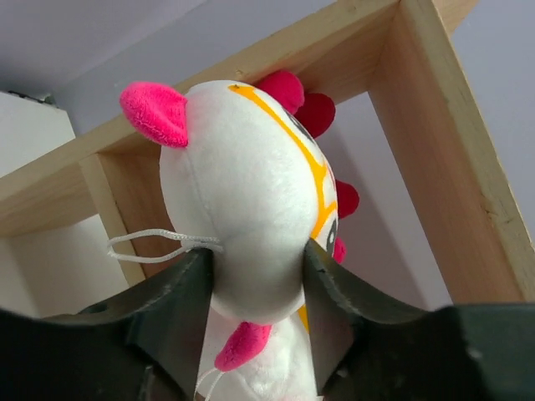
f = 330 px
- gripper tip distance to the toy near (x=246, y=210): 1.1 in
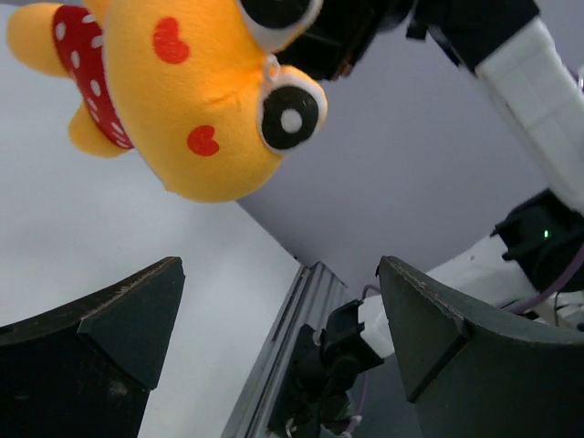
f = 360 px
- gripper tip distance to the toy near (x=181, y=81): 3.2 in
